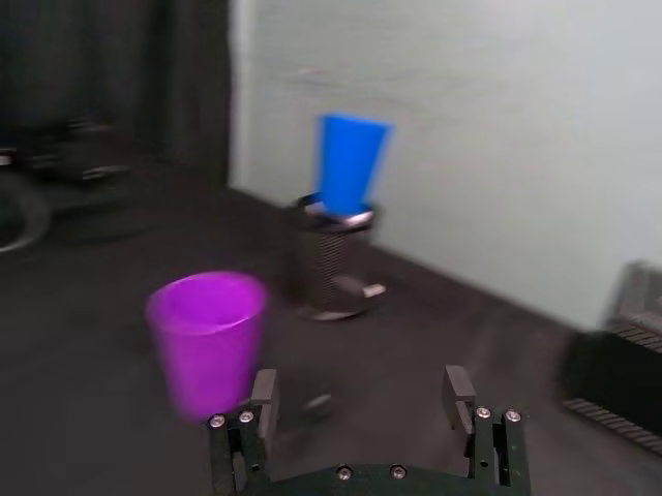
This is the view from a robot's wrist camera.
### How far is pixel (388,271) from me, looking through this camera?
~49.3cm.

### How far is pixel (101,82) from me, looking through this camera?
~81.3cm.

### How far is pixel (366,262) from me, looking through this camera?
~38.3cm.

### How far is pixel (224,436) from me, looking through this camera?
~13.3cm.

